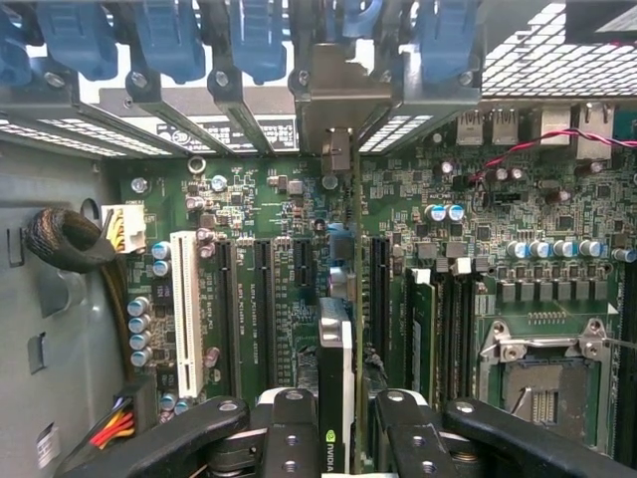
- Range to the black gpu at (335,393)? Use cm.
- 13 cm.
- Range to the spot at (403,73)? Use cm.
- 10 cm.
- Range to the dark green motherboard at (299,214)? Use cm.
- 21 cm.
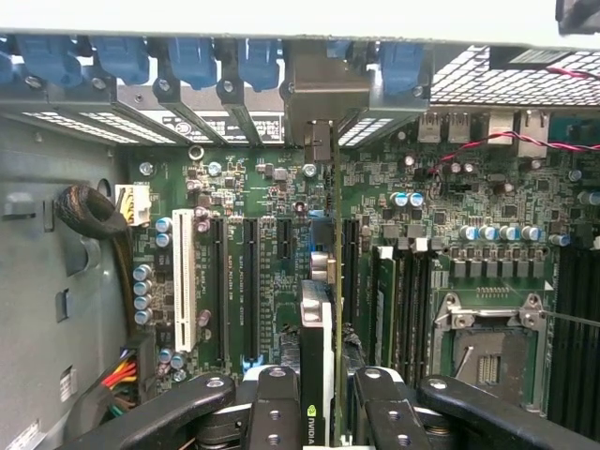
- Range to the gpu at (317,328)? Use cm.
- 13 cm.
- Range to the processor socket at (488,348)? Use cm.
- 24 cm.
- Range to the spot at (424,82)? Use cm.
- 12 cm.
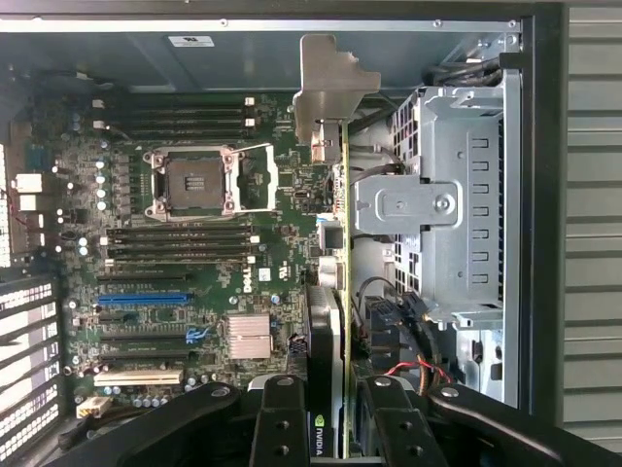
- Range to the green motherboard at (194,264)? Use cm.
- 39 cm.
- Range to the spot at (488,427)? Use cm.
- 9 cm.
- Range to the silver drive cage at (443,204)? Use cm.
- 32 cm.
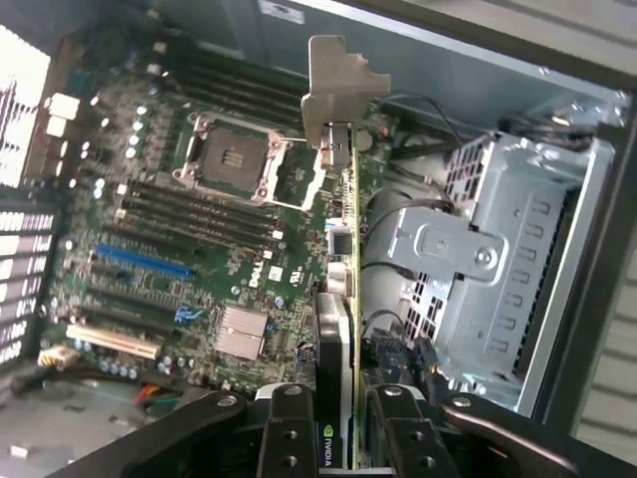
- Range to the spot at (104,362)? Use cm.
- 37 cm.
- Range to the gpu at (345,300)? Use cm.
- 15 cm.
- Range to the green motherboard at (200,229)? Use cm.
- 37 cm.
